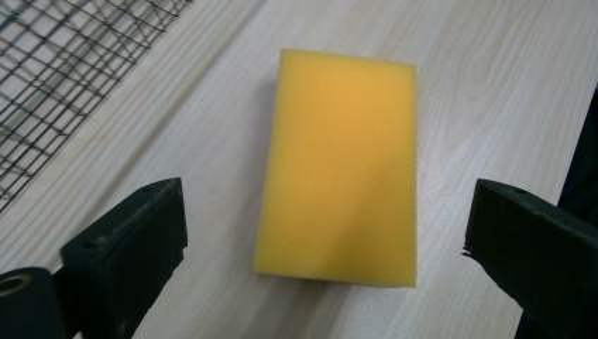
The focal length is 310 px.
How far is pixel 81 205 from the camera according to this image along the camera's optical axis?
0.506 ft

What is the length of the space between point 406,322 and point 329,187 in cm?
8.3

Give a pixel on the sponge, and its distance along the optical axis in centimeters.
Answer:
[342, 165], 13.9 centimeters

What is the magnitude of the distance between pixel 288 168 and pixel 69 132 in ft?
0.40

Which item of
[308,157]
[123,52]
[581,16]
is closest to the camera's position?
[308,157]

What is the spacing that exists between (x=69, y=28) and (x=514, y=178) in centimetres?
27.6

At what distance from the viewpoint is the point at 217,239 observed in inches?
6.15

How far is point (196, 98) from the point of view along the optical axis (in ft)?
0.57

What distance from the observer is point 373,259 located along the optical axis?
0.13 metres

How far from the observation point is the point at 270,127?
174mm

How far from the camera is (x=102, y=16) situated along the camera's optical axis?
16.7cm

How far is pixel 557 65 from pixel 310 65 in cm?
17.5

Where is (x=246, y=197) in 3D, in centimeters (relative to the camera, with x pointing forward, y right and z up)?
(16.3, -2.7, -1.5)

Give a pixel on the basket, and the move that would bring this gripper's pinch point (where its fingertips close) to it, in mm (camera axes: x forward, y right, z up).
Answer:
[48, 78], offset (57, -150, 57)

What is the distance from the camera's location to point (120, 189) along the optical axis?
15.8 cm

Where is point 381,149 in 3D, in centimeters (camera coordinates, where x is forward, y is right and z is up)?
(14.3, 3.9, 0.9)

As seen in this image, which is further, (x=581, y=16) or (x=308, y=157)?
(x=581, y=16)

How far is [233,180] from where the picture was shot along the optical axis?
16.4 cm

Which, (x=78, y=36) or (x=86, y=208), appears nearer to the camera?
(x=86, y=208)
